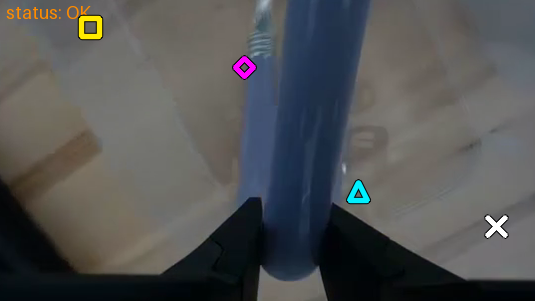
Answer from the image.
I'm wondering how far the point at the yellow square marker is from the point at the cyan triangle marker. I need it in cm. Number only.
14.2

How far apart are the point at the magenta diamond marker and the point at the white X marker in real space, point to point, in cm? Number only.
14.1

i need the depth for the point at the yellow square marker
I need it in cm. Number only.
14.2

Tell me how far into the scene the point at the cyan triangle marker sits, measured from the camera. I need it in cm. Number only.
15.1

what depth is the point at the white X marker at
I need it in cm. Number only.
15.4

